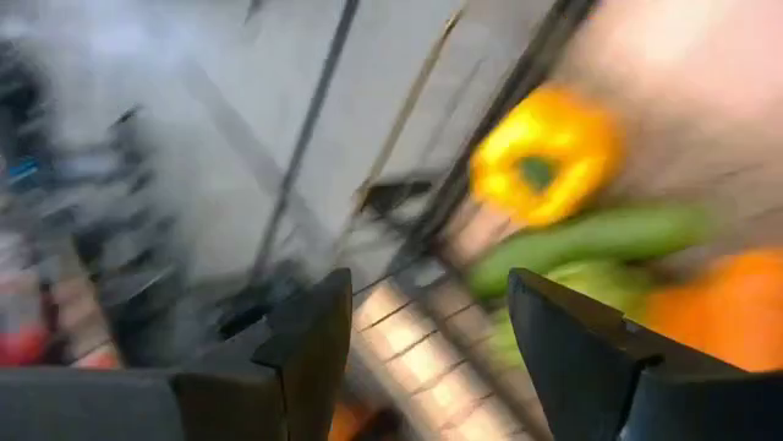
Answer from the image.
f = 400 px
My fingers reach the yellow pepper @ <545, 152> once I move 7.5 cm right, 1.7 cm up and 12.8 cm forward.
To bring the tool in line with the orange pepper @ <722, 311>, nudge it right.
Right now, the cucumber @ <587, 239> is 16.3 cm from the gripper tips.
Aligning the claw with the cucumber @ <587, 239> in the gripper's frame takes 10.4 cm right and 3.3 cm down.
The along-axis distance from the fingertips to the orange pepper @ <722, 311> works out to 7.6 cm.
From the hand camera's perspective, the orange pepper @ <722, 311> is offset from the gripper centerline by 5.4 cm down.
